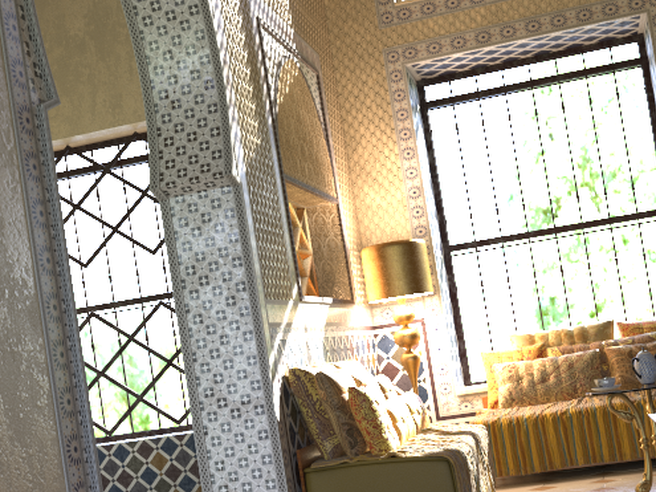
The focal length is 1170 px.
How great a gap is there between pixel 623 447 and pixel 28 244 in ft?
26.8

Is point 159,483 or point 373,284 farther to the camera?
point 159,483

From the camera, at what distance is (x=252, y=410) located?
924cm

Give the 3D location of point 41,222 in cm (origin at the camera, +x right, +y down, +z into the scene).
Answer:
(-142, -12, 581)

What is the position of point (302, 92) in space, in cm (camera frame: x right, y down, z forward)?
(-27, -160, 1239)

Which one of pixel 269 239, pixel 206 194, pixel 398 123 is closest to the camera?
pixel 206 194

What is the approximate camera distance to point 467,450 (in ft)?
33.0

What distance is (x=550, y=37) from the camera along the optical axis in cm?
1412

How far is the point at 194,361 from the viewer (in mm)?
9377

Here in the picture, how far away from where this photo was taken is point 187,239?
31.0ft

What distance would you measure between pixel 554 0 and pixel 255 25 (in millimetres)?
4555

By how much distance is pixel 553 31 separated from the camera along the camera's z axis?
45.6 feet

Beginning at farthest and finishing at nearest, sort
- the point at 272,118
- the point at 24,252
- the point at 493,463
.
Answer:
1. the point at 493,463
2. the point at 272,118
3. the point at 24,252

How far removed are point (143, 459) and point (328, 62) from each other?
17.8ft

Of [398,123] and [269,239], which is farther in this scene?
[398,123]

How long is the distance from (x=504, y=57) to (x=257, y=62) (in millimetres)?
4912

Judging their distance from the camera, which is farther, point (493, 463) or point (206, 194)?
point (493, 463)

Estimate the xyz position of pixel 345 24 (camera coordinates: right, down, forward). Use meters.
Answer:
(0.20, -2.67, 14.45)

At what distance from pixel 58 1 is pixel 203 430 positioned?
7985 millimetres

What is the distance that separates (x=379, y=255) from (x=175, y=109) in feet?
13.6

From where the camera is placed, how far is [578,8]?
13851mm

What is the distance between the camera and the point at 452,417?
45.5ft

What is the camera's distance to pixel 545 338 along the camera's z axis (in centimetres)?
1344
